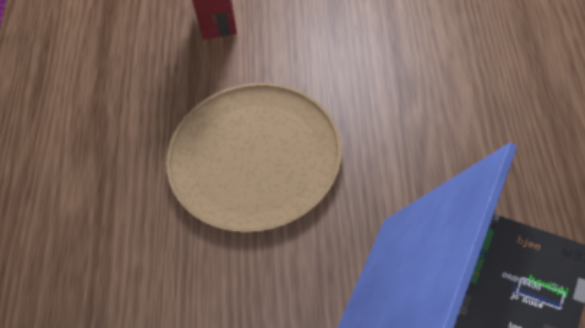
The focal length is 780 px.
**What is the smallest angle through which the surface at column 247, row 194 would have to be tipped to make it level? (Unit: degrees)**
0 degrees.

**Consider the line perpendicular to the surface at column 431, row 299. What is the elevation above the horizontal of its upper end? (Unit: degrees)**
27 degrees.

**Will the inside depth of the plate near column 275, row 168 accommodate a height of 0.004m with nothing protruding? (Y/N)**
Y.

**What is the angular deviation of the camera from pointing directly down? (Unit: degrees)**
32 degrees.

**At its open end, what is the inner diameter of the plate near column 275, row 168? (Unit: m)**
0.127m.

